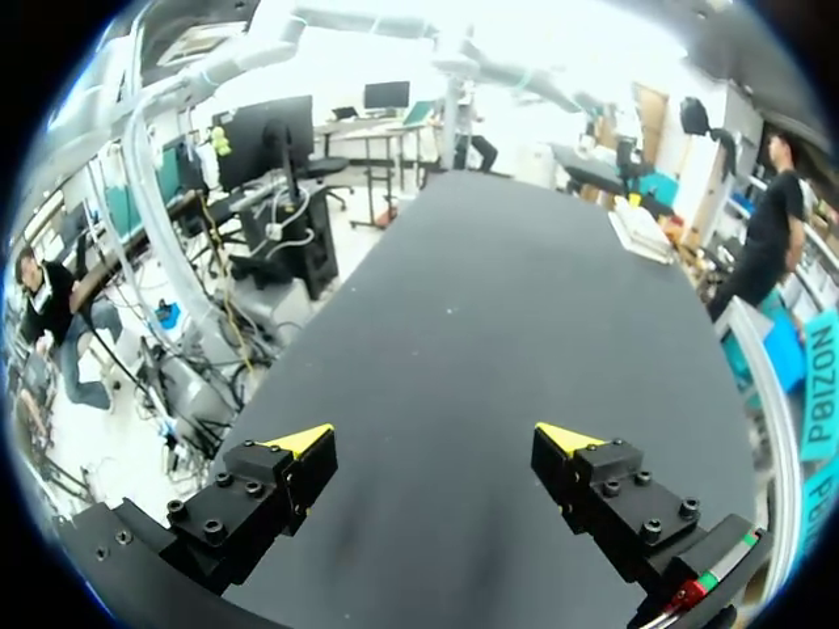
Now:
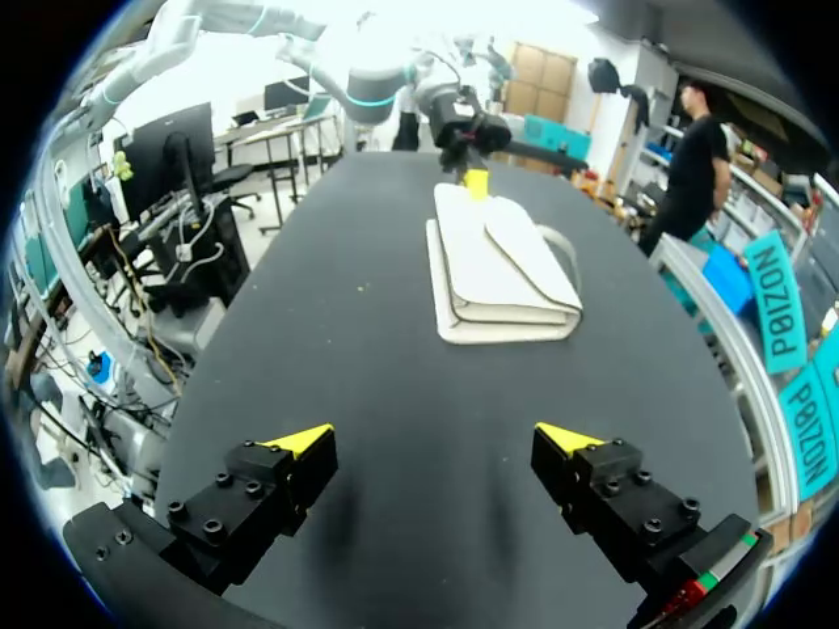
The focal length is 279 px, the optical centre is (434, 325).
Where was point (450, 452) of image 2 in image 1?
[491, 465]
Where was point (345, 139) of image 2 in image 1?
[443, 150]
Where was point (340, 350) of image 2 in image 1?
[420, 360]
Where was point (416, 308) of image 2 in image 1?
[491, 337]
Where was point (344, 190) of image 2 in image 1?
[441, 210]
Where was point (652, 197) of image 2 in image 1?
[731, 252]
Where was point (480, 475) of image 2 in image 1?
[510, 489]
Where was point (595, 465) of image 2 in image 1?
on the gripper
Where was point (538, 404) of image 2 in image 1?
hidden
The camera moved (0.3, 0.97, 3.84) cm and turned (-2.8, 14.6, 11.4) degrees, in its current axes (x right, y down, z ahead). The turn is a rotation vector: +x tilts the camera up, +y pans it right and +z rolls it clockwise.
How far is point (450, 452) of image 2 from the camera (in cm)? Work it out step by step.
In image 1: (491, 465)
Lens distortion: too large to triangulate
Estimated depth ≈ 18.0 cm
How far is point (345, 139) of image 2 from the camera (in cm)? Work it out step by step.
In image 1: (443, 150)
Lens distortion: too large to triangulate
Estimated depth ≈ 153.9 cm
